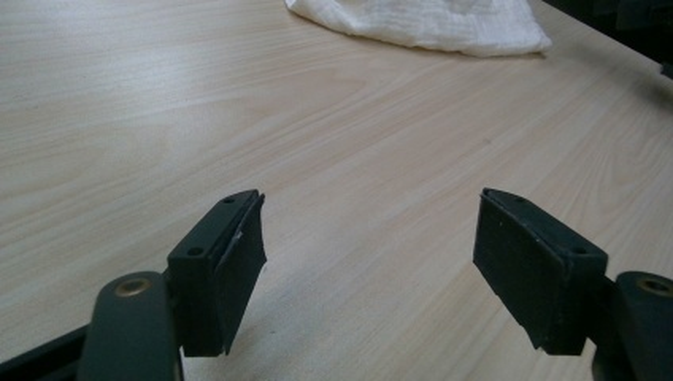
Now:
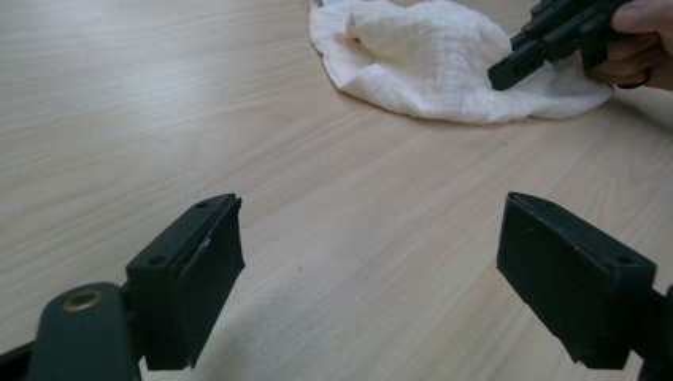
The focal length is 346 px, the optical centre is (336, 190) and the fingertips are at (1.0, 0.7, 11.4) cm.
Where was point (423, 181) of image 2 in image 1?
[400, 179]
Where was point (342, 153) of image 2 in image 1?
[319, 148]
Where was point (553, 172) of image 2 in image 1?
[536, 171]
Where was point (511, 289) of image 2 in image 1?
[485, 282]
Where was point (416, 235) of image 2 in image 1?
[391, 235]
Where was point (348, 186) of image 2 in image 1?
[323, 183]
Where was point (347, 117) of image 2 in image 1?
[327, 111]
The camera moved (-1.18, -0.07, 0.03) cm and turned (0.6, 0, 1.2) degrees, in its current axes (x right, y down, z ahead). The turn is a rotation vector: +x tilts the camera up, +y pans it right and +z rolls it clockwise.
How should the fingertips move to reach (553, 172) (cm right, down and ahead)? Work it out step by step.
In image 1: (536, 171)
Lens distortion: small
Corrected for the turn = (536, 171) rotated by (-0.6, 0, -1.2) degrees = (535, 170)
Parallax in x = 535 - 553 = -18 px
Pixels from centre = 535 - 336 = 199 px
Depth = (focal length * move right - pixels from centre * move ahead) / parallax = (346 * (-1.18) - 199 * 0.03) / (-18) = (-408.28 - 5.97) / (-18) = -414.25 / (-18) = 23.0 cm
Right of the camera = (x - centre x) * depth / focal length = (553 - 336) * 23.0 / 346 = 14.4 cm
Down from the camera = (y - centre y) * depth / focal length = (172 - 190) * 23.0 / 346 = -1.2 cm
Offset = (right, down, depth) - fingertips = (14.4, -1.2, 23.0) - (1.0, 0.7, 11.4) = (13.4, -1.9, 11.6) cm
Between the fingers? no
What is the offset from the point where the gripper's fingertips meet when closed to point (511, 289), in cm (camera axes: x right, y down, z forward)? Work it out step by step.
In image 1: (485, 282)
Lens distortion: small
Corrected for the turn = (485, 282) rotated by (-0.6, 0, -1.2) degrees = (487, 283)
Parallax in x = 487 - 511 = -24 px
Pixels from centre = 487 - 336 = 151 px
Depth = (focal length * move right - pixels from centre * move ahead) / parallax = (346 * (-1.18) - 151 * 0.03) / (-24) = (-408.28 - 4.53) / (-24) = -412.81 / (-24) = 17.2 cm
Right of the camera = (x - centre x) * depth / focal length = (511 - 336) * 17.2 / 346 = 8.7 cm
Down from the camera = (y - centre y) * depth / focal length = (289 - 190) * 17.2 / 346 = 4.9 cm
Offset = (right, down, depth) - fingertips = (8.7, 4.9, 17.2) - (1.0, 0.7, 11.4) = (7.7, 4.2, 5.8) cm
Between the fingers? no
